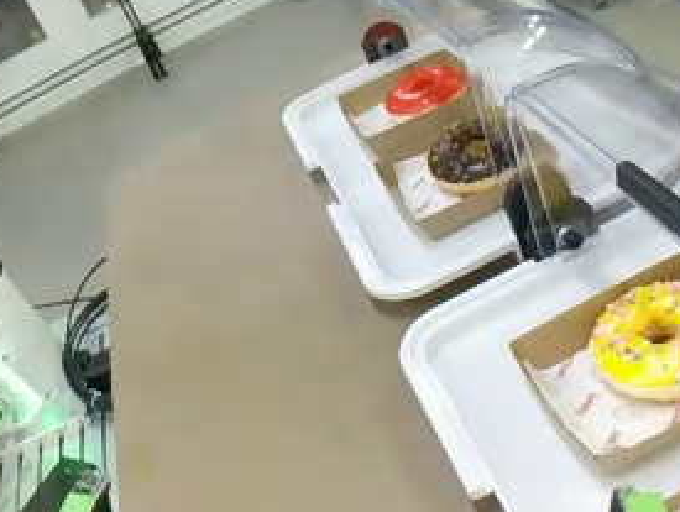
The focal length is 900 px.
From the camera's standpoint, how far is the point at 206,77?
365.6cm

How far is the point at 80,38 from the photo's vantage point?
4.053m

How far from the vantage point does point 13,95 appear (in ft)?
13.408

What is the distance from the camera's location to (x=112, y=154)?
3407 millimetres

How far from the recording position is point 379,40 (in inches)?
41.91

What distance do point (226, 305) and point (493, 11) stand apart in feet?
1.210

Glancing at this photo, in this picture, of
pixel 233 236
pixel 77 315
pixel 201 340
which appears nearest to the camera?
pixel 201 340

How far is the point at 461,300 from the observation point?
67.2 centimetres

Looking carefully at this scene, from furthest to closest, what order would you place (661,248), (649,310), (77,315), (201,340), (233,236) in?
(77,315), (233,236), (201,340), (661,248), (649,310)

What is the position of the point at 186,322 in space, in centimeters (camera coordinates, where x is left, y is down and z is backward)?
(14.6, 6.4, -84.6)

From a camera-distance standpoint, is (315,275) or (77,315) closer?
(315,275)

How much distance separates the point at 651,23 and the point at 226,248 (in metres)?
2.357

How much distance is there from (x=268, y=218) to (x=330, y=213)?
0.115 metres

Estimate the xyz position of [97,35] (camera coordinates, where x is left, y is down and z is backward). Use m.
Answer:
(1.146, -1.047, -4.075)

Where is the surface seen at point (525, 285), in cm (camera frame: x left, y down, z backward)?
(-13.9, 2.2, -66.4)

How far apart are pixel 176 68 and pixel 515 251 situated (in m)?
3.406

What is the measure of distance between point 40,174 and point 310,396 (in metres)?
3.160

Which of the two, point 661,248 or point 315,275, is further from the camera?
point 315,275

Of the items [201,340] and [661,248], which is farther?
[201,340]

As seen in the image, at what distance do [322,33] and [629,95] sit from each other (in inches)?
123.33

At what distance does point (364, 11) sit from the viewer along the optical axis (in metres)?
3.609

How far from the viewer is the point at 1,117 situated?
4.103 meters

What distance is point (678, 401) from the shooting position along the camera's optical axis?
21.06 inches
